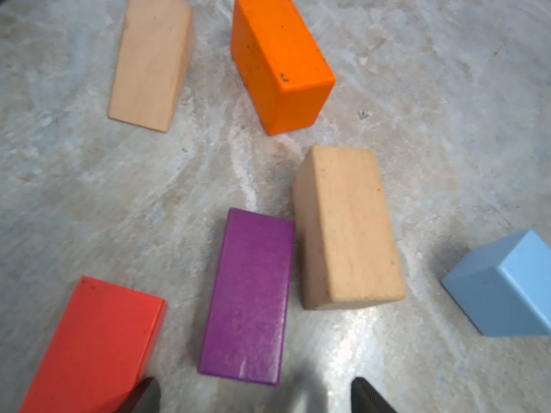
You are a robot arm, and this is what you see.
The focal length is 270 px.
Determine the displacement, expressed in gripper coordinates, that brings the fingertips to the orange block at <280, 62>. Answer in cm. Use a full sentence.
It's 1.0cm to the right, 9.7cm up and 7.8cm forward in the gripper's frame.
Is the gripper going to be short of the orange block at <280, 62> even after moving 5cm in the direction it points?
Yep
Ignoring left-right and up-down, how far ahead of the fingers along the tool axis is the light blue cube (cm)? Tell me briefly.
About 2.4cm, forward only.
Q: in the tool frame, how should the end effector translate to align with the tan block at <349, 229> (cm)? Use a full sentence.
Move 3.4cm to the right and 4.4cm up to align with the tan block at <349, 229>.
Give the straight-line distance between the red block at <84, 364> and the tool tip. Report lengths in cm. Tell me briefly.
5.6cm away.
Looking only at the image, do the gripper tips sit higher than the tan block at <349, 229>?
Nope.
